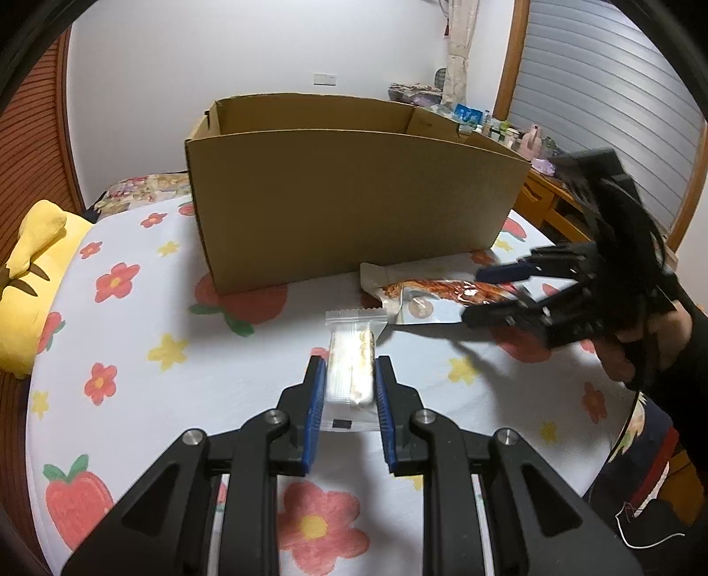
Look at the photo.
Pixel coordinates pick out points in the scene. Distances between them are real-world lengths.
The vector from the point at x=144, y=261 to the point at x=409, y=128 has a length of 41.1 cm.
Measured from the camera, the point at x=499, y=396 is 16.8 cm away.
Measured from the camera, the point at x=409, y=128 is 37.3 cm away.
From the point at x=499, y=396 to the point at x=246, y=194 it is 21.7 cm.
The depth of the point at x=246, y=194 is 14.5 cm.
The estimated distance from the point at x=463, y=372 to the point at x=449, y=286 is 7.4 cm.
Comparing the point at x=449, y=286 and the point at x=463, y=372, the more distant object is the point at x=449, y=286.
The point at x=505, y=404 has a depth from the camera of 16.3 cm.
